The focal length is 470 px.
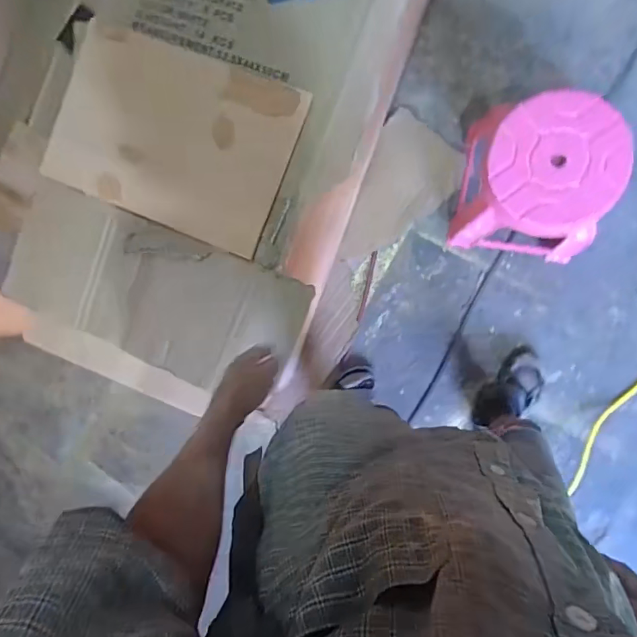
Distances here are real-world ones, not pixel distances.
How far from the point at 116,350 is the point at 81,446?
729mm

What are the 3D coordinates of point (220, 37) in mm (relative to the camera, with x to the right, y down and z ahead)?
(-155, -445, 748)

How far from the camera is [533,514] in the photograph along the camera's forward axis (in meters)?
0.322

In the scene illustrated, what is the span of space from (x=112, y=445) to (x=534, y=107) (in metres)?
1.341

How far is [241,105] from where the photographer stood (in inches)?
28.27

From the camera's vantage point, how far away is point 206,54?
0.751 m

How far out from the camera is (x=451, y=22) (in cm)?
116.3

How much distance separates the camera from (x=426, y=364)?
1.176 m

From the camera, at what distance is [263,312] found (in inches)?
29.66

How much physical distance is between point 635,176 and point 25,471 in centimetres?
194.9

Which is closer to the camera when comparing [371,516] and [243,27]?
[371,516]

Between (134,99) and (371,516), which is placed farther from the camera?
(134,99)

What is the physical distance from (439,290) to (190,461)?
35.79 inches

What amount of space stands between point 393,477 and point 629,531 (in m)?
1.078

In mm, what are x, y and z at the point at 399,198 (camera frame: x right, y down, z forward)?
(204, -303, 1189)

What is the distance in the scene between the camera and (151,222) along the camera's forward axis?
0.770 m

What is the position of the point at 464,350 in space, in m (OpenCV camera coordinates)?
(0.364, 0.081, 1.165)

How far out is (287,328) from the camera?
0.748 metres

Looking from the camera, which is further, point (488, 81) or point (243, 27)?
point (488, 81)

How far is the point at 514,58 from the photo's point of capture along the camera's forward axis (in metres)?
1.153

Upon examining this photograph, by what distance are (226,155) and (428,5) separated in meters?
0.793

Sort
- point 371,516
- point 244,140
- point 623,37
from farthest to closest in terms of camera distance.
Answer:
point 623,37, point 244,140, point 371,516

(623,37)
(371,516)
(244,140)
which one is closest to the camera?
(371,516)
